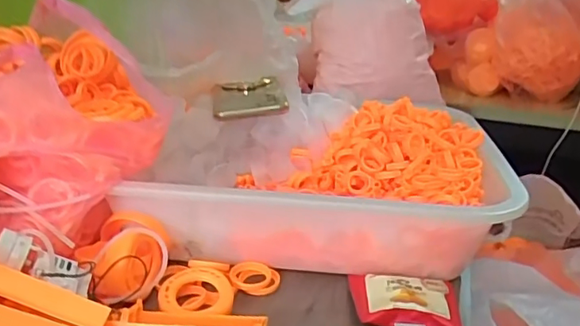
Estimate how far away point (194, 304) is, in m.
0.420
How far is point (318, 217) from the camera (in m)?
0.465
